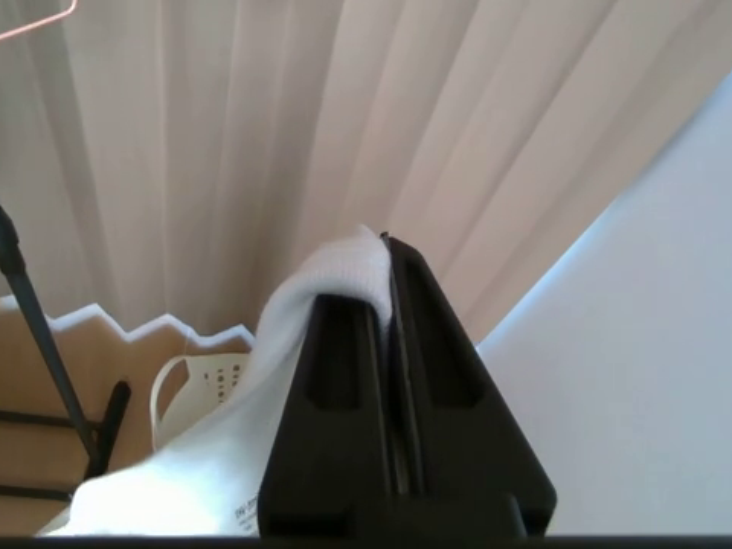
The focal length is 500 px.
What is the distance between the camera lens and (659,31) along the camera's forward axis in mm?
749

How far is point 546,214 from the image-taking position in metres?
1.051

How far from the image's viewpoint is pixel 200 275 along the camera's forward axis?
48.51 inches

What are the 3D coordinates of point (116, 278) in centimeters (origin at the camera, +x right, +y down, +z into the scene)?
(-62.6, 1.0, 120.6)

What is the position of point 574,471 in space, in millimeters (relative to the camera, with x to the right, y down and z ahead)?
(413, 393, 999)

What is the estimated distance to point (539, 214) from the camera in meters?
1.052

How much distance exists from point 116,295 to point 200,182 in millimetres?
468

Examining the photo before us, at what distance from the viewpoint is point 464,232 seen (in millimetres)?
1106

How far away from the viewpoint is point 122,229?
1095 millimetres

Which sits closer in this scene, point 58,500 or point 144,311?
point 58,500

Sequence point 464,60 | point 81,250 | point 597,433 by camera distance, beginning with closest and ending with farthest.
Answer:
point 464,60
point 597,433
point 81,250

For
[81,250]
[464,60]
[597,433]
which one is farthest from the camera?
[81,250]

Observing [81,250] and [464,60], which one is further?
[81,250]

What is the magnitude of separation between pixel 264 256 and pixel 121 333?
0.503m

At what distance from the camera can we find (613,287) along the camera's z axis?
3.159 ft

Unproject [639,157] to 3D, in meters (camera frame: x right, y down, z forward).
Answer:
(0.493, -0.210, 0.914)

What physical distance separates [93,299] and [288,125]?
839 millimetres

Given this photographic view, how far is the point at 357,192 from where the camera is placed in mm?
1025

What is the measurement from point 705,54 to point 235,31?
0.716 m

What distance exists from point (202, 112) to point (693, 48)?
796 millimetres

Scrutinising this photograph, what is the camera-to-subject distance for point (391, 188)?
3.313 feet

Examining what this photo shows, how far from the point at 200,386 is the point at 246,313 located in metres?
0.382
